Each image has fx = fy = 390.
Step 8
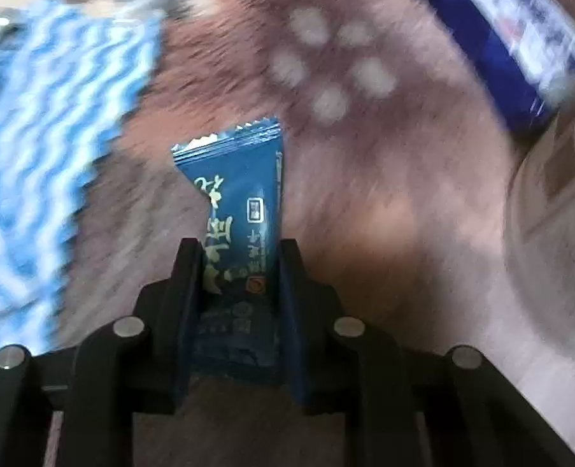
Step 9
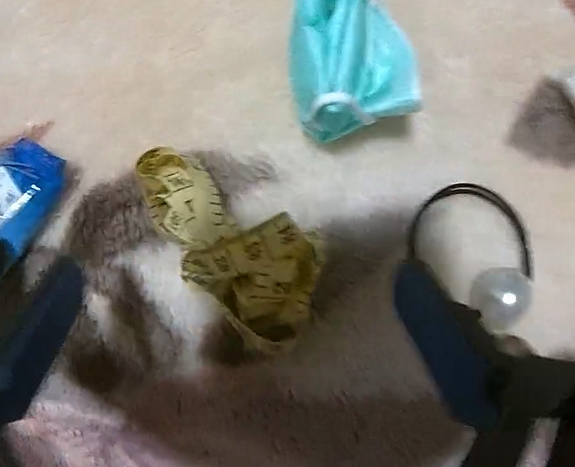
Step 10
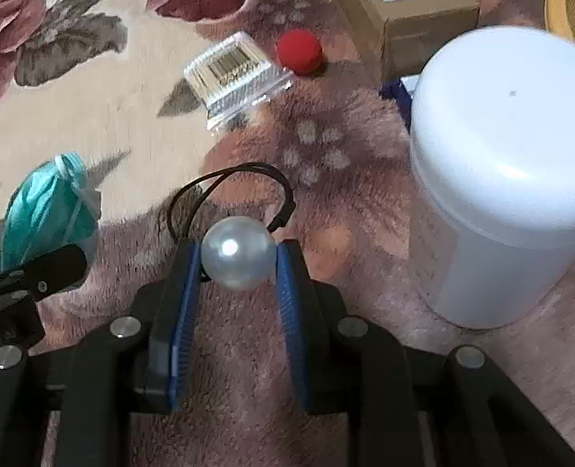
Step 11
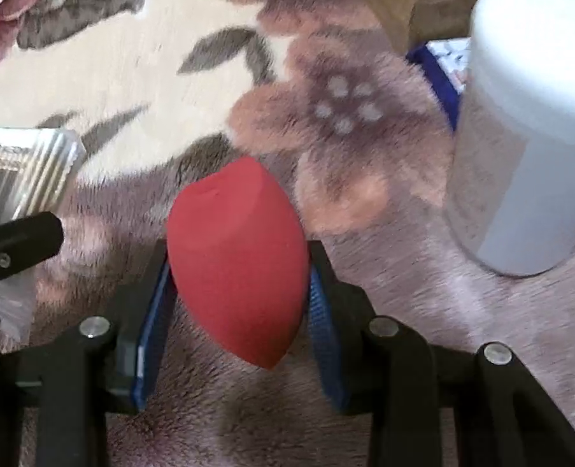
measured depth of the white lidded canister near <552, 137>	4.8 in
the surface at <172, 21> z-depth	13.9 in
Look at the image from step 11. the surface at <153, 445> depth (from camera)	8.0 in
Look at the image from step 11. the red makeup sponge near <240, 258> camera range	3.8 in
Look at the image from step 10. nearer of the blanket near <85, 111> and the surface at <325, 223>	the surface at <325, 223>
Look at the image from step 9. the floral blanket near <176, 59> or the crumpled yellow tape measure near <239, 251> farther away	the floral blanket
